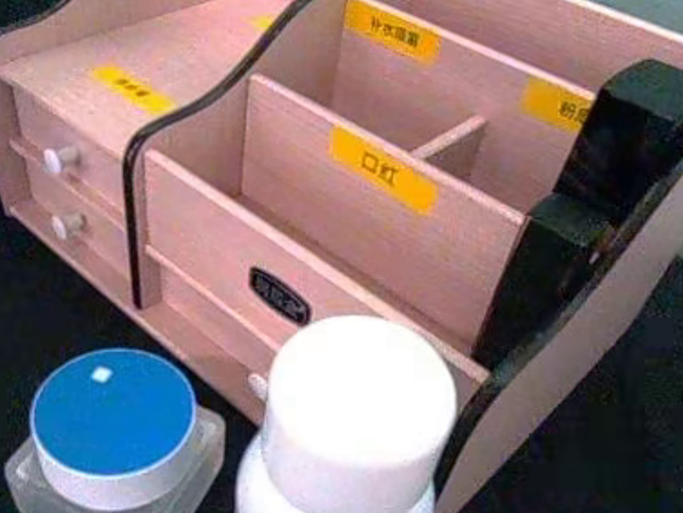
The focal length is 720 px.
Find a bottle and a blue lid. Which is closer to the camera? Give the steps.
Bottle: at (334, 486), depth ≈ 13.0 cm
Blue lid: at (113, 414), depth ≈ 23.2 cm
Compare the depths: 13.0 < 23.2
Answer: bottle
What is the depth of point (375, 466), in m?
0.12
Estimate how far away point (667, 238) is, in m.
0.27
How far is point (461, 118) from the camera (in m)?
0.30
